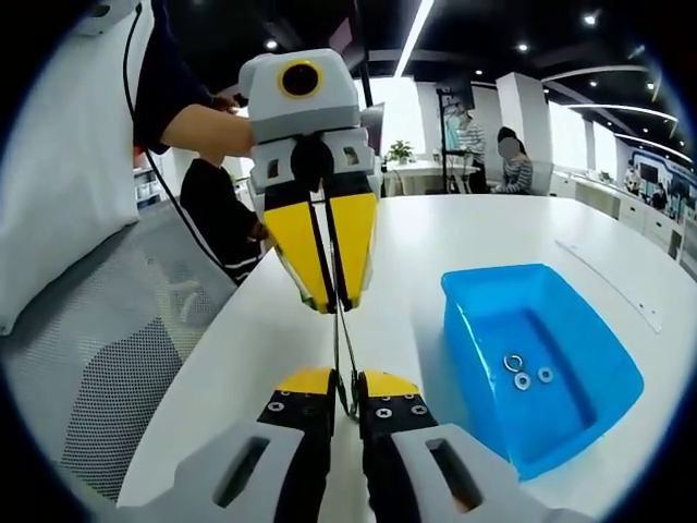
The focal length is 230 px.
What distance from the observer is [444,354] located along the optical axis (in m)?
0.169

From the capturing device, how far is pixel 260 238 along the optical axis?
0.753m

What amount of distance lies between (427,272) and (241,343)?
24.0 centimetres

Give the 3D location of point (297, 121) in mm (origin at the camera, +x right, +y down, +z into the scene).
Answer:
(-35, -98, 131)

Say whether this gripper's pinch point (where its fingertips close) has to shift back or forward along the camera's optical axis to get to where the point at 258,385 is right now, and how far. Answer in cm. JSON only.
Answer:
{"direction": "forward", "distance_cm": 3.7}

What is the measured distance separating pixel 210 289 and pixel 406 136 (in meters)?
4.339

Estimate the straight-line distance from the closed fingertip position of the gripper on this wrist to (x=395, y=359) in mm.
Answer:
62

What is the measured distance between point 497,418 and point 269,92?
228mm

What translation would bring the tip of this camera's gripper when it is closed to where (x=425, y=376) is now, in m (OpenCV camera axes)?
(0.053, 0.022, 0.029)

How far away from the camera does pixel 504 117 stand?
110.13 inches

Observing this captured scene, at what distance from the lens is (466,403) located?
124 millimetres

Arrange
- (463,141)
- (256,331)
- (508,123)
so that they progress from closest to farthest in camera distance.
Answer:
(256,331), (463,141), (508,123)

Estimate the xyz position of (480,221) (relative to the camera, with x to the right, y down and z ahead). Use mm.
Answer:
(292, -100, 449)

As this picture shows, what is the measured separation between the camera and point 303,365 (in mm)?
181

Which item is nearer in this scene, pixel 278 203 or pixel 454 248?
pixel 278 203

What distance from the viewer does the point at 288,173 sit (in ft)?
0.371

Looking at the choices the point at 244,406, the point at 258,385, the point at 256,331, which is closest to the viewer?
the point at 244,406

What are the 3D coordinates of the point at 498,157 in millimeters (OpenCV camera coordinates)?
(2742, -2016, 3257)

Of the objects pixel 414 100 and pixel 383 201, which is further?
pixel 414 100

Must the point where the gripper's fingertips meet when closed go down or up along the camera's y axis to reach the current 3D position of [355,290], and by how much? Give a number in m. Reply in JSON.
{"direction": "up", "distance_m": 0.054}

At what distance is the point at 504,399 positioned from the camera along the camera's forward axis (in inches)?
4.51

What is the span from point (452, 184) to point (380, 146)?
65.05 inches

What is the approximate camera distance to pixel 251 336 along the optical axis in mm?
220

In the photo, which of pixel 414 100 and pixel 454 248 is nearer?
pixel 454 248

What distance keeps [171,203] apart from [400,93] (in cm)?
451.6

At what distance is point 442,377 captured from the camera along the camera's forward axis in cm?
15.0
